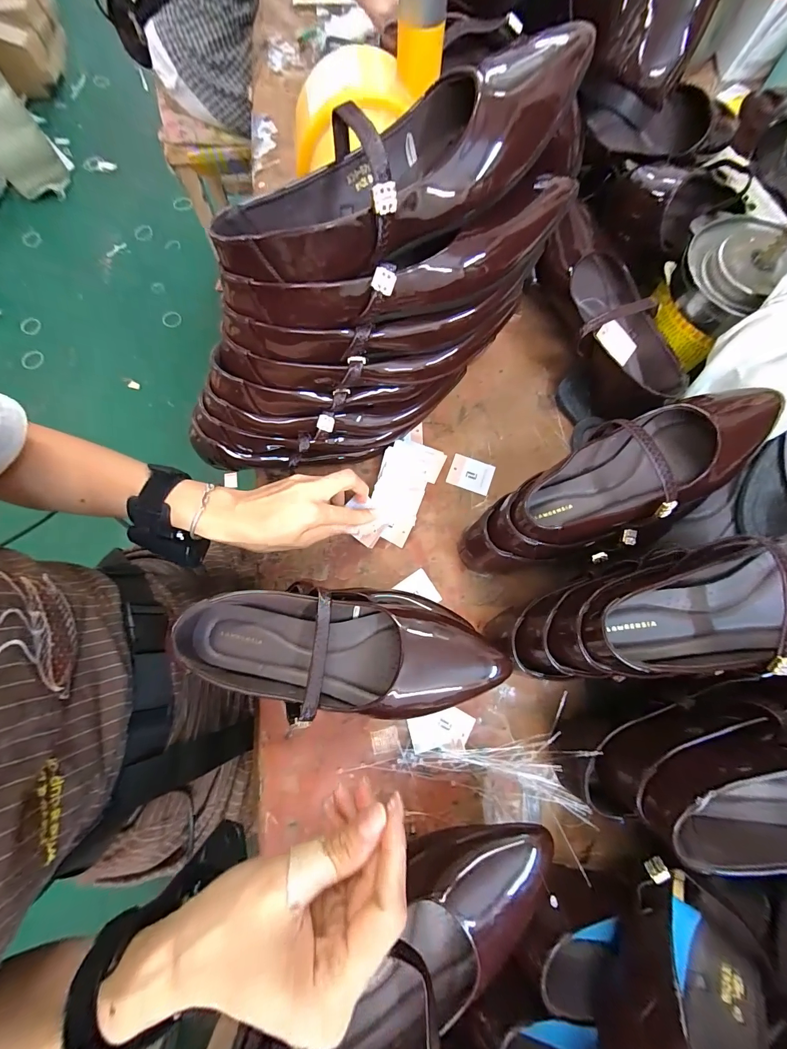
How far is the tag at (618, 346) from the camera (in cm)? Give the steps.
Opposite edges: (601, 325), (630, 358)
Physical size parallel to the image plane ≈ 5.0 cm
Size in pixels = sqrt((630 - 601)^2 + (358 - 325)^2) = 44 px
Focal length ≈ 360 px
Distance = focal length * physical size / size in pixels = 360 * 5.0 / 44 = 40.9 cm
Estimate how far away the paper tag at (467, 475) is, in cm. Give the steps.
Opposite edges: (449, 467), (491, 482)
Physical size parallel to the image plane ≈ 5.3 cm
Size in pixels = sqrt((491 - 449)^2 + (482 - 467)^2) = 45 px
Distance = focal length * physical size / size in pixels = 360 * 5.3 / 45 = 42.4 cm
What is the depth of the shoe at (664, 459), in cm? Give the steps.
Opposite edges: (514, 509), (773, 425)
Physical size parallel to the image plane ≈ 25.2 cm
Size in pixels = sqrt((773 - 514)^2 + (509 - 425)^2) = 272 px
Distance = focal length * physical size / size in pixels = 360 * 25.2 / 272 = 33.4 cm
